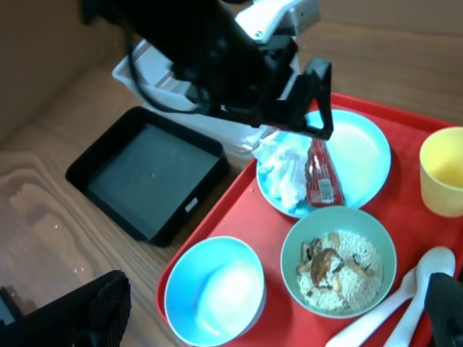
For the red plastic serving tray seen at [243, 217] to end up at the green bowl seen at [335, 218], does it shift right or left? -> right
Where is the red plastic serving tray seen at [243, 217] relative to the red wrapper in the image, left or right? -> left
